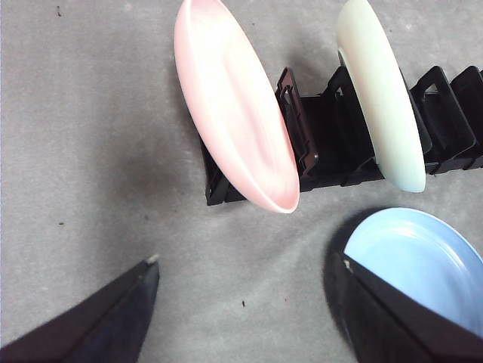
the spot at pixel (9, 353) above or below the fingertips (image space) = below
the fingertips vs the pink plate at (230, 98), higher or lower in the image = lower
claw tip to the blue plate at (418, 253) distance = 13.2 in
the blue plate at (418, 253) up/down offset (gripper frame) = 5.6 in down
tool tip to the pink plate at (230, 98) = 9.3 in
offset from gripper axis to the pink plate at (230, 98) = 0.7 in left, 1.2 in up
